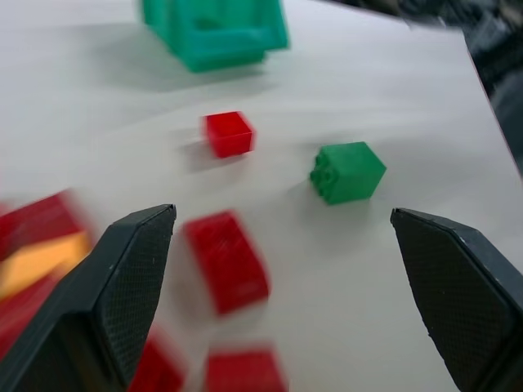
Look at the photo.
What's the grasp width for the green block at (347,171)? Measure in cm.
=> 5.4
